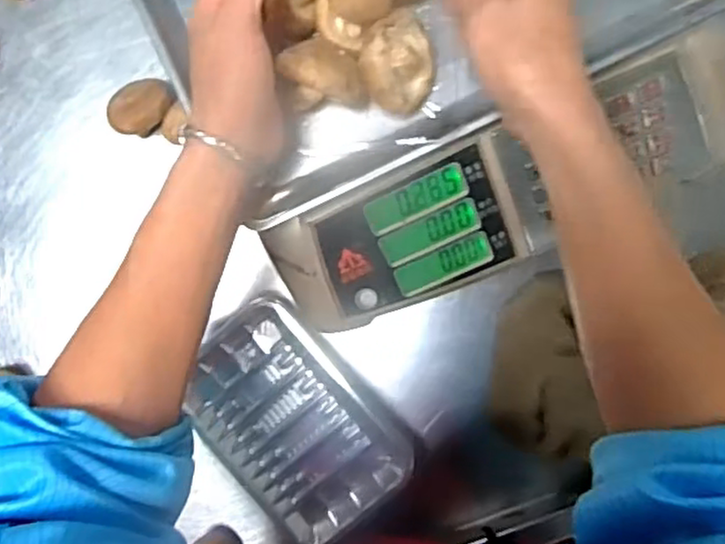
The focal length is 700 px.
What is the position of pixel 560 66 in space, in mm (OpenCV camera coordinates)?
(96, -101, 362)

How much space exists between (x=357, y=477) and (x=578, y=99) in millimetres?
324

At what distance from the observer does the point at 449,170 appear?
1.632ft

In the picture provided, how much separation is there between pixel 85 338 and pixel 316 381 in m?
0.23

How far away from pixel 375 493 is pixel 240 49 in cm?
33.9

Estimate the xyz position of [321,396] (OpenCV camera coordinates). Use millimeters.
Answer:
(-35, 100, 550)

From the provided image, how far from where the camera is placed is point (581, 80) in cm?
36.3

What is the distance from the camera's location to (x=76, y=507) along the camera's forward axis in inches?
11.77

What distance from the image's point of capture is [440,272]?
0.54 m

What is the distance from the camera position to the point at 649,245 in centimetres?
35.2

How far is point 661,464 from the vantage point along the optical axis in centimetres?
32.2

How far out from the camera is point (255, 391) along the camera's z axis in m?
0.55

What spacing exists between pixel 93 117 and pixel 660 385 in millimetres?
473

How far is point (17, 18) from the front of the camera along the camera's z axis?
577 mm

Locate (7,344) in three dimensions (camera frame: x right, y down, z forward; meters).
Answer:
(-0.311, 0.064, 0.585)

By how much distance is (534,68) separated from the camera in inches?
14.27
